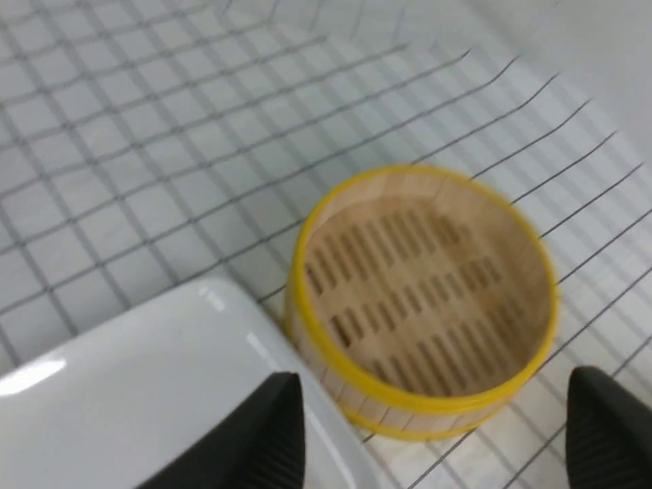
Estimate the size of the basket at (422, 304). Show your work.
Real size ≈ 22.1 cm
Opposite edges: (337, 187), (503, 405)
Apparent size = √((503 − 337)² + (405 − 187)²) = 274 px
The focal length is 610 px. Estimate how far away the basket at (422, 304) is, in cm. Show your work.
Distance = focal length × real size ÷ apparent size = 610 × 22.1 ÷ 274 = 49.2 cm
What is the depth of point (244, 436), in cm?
9.0
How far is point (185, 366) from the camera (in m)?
0.46
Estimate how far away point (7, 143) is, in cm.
53.4
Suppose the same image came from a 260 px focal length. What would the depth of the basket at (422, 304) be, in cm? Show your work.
Distance = focal length × real size ÷ apparent size = 260 × 22.1 ÷ 274 = 21.0 cm
